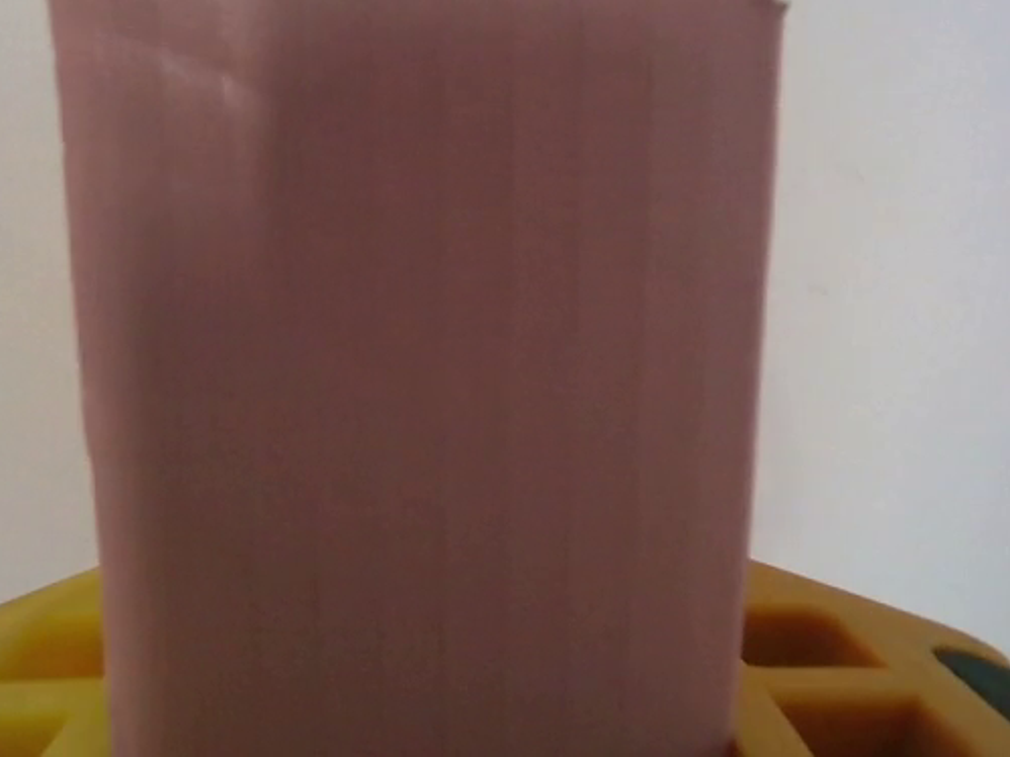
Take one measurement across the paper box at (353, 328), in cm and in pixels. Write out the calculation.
Actual span ≈ 4.2 cm
Opposite edges: (77, 328), (762, 328)
Apparent span = 762 - 77 = 685 px
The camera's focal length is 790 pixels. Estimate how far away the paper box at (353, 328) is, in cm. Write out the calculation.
Distance from the camera = focal length × actual span / apparent span = 790 × 4.2 / 685 = 4.8 cm
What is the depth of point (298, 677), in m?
0.050
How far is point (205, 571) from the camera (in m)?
0.049
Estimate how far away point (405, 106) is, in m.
0.045
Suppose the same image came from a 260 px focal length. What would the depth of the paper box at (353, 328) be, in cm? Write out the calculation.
Distance from the camera = focal length × actual span / apparent span = 260 × 4.2 / 685 = 1.6 cm
